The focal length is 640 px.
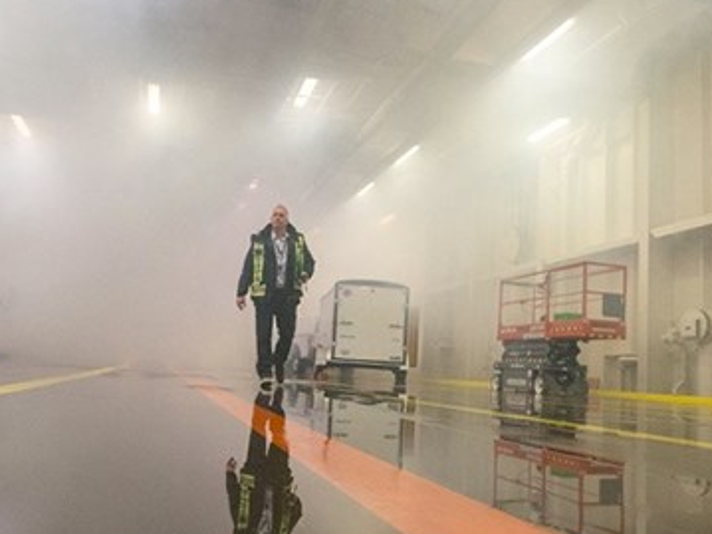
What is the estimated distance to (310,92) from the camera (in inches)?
516

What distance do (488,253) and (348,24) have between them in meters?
6.96

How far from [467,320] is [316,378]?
15.5 ft

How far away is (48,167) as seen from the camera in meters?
17.3

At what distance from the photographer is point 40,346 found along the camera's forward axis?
18182 millimetres

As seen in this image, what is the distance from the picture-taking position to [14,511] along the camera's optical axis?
3.11ft

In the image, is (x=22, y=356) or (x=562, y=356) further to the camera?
(x=22, y=356)

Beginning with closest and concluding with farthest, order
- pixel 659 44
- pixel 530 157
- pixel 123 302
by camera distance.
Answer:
pixel 659 44, pixel 530 157, pixel 123 302

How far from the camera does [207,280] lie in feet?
70.6

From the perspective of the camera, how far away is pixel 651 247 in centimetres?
1026

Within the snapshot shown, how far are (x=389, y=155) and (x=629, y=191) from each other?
599cm

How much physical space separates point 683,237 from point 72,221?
15695mm

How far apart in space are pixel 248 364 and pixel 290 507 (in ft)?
70.6

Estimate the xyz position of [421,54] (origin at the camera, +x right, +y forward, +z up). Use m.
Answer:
(1.06, 11.23, 3.61)

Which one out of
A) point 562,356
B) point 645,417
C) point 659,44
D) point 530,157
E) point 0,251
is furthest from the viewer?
point 0,251

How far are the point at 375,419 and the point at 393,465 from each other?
1.50 m

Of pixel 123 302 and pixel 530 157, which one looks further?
pixel 123 302

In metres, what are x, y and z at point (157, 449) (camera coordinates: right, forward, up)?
(-0.56, 1.71, -0.51)

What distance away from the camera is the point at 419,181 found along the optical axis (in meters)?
17.6

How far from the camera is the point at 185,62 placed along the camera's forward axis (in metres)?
11.5

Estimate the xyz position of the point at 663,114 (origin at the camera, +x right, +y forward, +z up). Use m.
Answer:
(4.79, 10.74, 2.39)

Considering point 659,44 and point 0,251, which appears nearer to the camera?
point 659,44

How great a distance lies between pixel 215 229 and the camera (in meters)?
21.1
